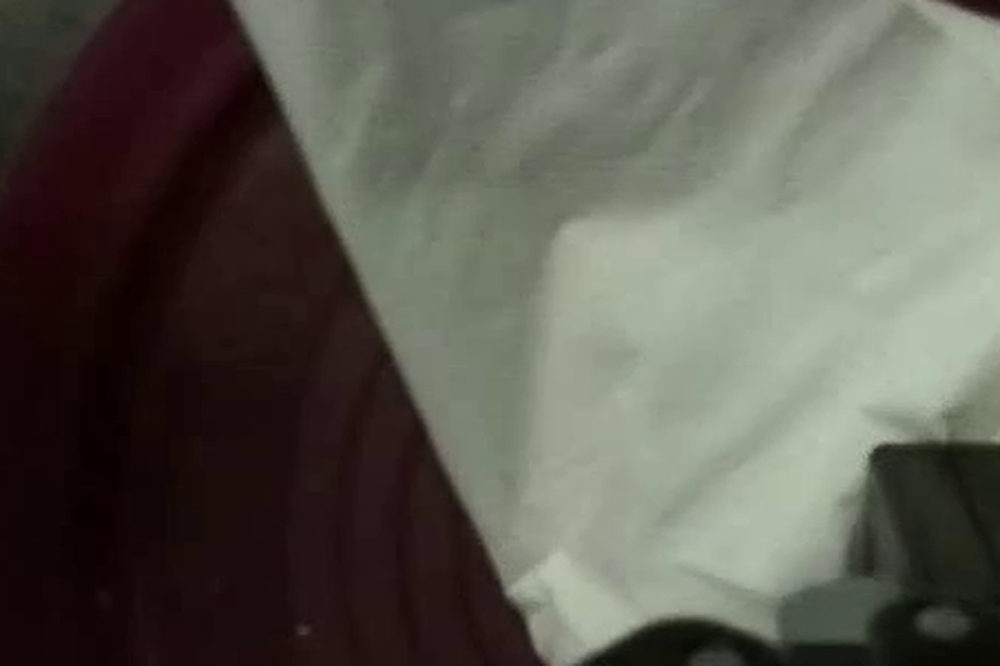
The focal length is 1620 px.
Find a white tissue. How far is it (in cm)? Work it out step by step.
Pixel: (768, 220)
Edges: (551, 663), (946, 8)
Span in pixels = sqrt((946 - 551)^2 + (663 - 8)^2) = 765 px
True span ≈ 8.0 cm
Distance from the camera = focal length * true span / span in pixels = 1620 * 8.0 / 765 = 16.9 cm
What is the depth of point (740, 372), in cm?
16.9
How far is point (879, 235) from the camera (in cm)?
16.6
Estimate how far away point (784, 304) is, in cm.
16.8
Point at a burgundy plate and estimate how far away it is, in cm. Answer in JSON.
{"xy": [217, 629], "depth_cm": 19.3}
